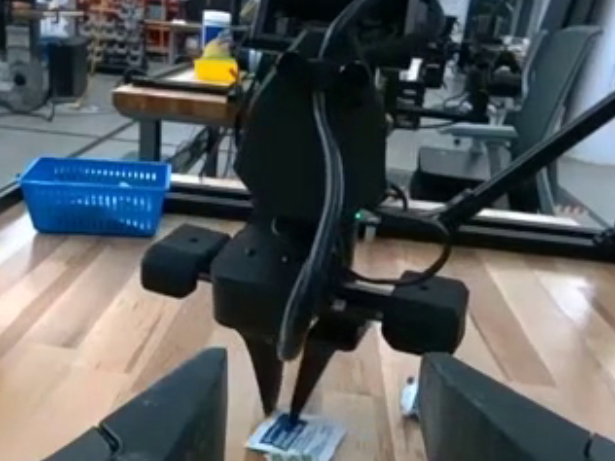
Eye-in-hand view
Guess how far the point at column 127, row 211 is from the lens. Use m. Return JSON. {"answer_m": 0.666}
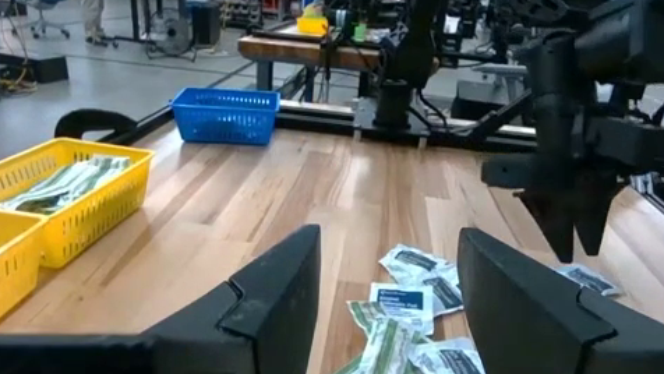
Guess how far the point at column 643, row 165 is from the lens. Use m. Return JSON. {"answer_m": 0.347}
